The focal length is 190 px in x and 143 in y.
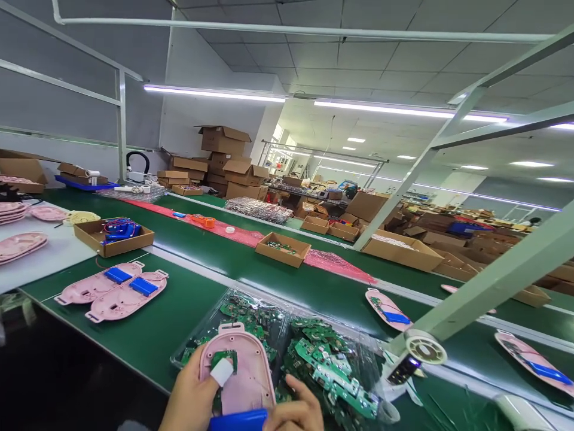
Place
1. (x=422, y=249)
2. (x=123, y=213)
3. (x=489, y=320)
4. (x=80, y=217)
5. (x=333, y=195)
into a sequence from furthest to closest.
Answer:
(x=333, y=195), (x=422, y=249), (x=123, y=213), (x=489, y=320), (x=80, y=217)

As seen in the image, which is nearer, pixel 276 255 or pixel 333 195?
pixel 276 255

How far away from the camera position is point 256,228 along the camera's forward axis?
139.5 centimetres

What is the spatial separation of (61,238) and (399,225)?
197.30 inches

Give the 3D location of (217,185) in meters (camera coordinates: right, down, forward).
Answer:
(-1.142, -0.661, 2.927)

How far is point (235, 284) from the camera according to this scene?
0.58 metres

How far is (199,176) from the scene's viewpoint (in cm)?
285.4

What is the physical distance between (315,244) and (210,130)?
2.51 meters

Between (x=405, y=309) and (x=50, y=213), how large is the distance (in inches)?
57.98

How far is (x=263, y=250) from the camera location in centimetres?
82.8

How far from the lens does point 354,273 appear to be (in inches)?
36.97

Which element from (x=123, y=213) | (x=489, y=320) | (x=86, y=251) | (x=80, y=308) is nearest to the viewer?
(x=80, y=308)

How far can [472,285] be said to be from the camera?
1.596 feet

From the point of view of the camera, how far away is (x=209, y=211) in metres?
1.44

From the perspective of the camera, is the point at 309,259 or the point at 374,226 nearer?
the point at 309,259

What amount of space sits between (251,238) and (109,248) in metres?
0.60

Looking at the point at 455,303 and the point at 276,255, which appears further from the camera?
the point at 276,255

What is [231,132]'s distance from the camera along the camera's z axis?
271.6cm

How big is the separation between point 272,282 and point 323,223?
26.09 inches

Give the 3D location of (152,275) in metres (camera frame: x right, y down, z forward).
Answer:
(-0.395, 0.238, 0.480)

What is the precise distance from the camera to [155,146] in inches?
94.37

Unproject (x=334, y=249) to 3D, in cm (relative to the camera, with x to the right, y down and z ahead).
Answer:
(27.9, 28.3, 128.2)

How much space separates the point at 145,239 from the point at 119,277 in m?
0.21
